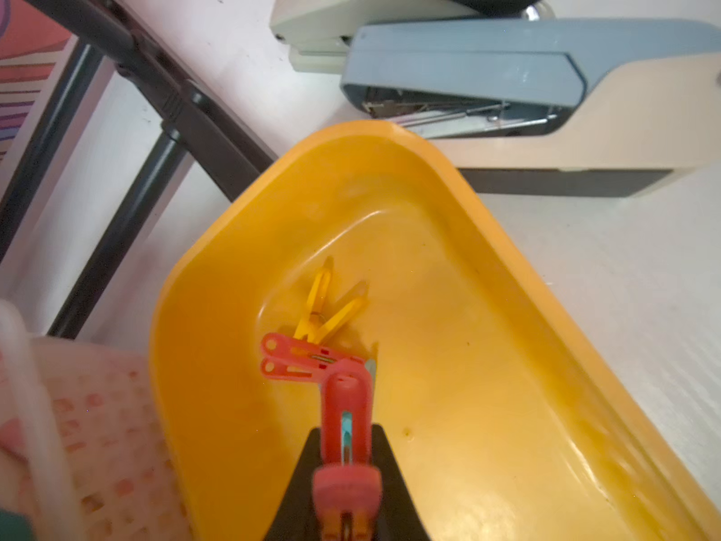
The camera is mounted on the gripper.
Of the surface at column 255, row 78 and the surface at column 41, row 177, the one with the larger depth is the surface at column 41, row 177.
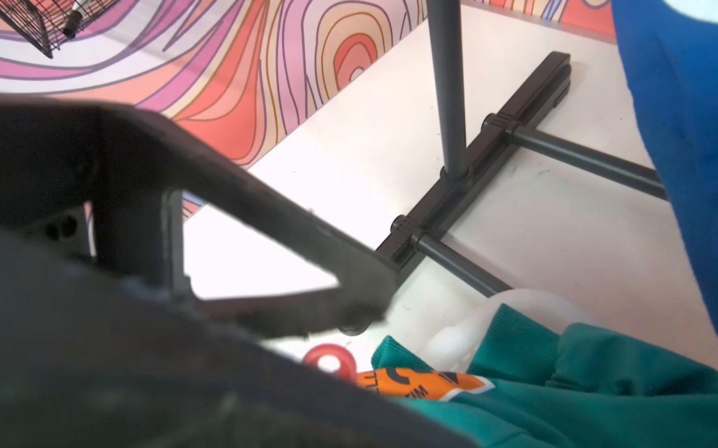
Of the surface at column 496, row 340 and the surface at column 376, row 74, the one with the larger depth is the surface at column 376, row 74.
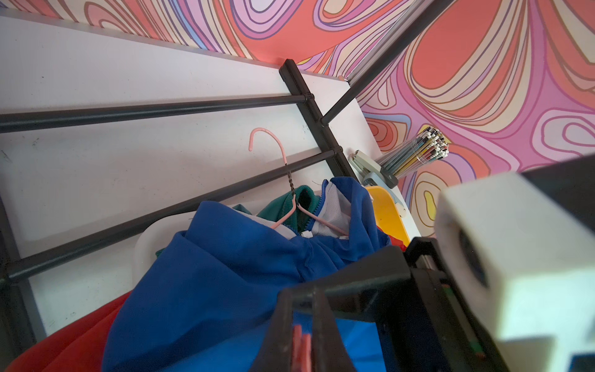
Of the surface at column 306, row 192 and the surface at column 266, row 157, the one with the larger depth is the surface at column 266, row 157.
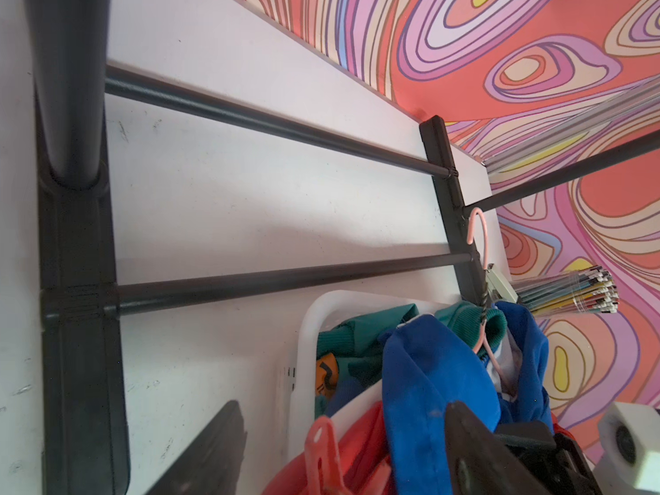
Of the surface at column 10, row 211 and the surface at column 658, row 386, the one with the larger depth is the surface at column 658, row 386.
